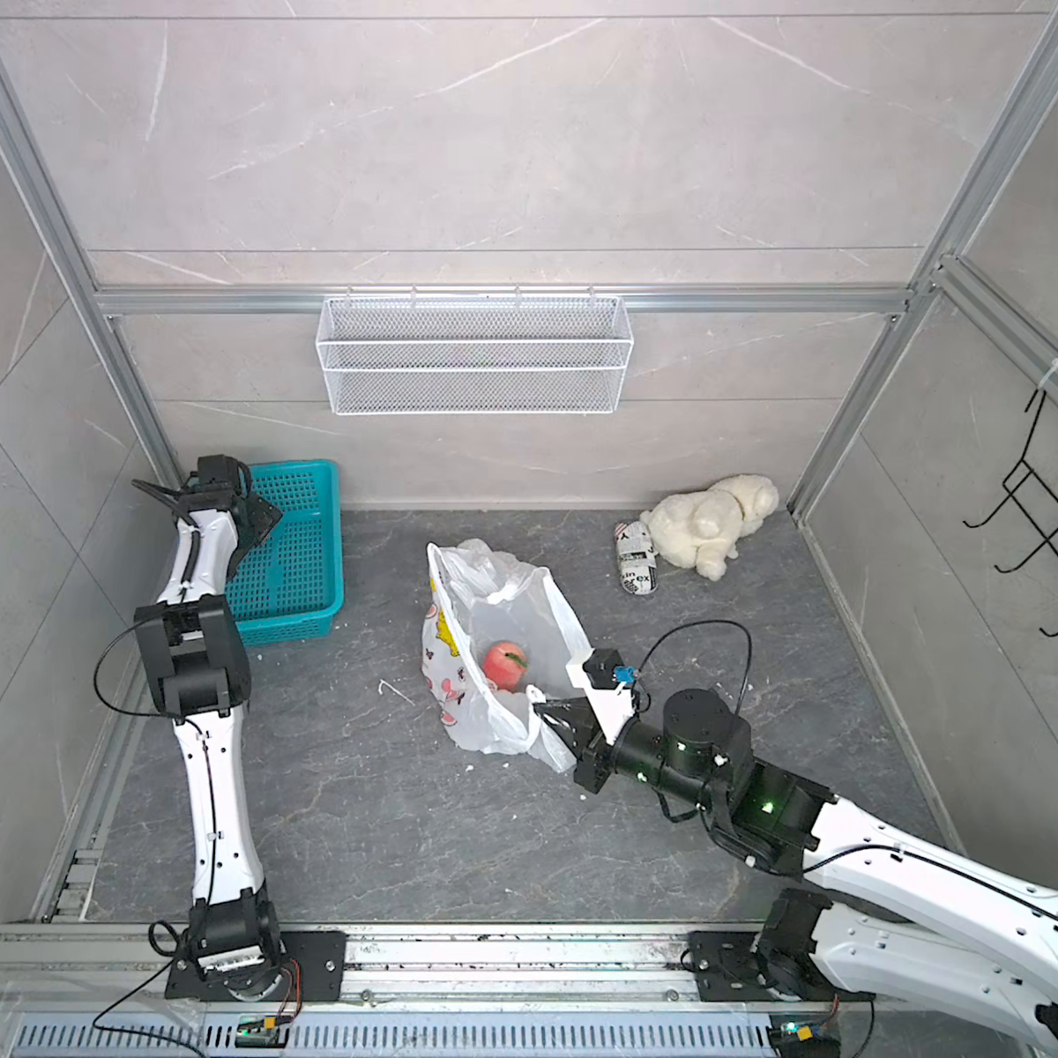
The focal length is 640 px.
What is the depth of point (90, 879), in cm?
82.3
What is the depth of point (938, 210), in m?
0.86
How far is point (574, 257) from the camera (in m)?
0.90
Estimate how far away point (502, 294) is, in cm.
90.8
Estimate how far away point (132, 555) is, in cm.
100.6
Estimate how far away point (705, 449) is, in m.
1.16
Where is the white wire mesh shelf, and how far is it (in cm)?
(554, 339), 93.8 cm
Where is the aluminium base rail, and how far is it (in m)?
(33, 993), 0.744 m
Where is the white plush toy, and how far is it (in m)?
(696, 530), 1.060 m
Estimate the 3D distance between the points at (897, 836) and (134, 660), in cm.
107.4
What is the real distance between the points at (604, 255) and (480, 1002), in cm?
96.4
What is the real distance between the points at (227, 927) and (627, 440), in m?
0.94
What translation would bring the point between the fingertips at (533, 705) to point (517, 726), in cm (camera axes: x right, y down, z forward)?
-1.6, 3.0, 2.8
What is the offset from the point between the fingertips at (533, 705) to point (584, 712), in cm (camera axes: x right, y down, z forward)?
4.0, -1.2, -8.5
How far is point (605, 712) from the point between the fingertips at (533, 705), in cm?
10.9
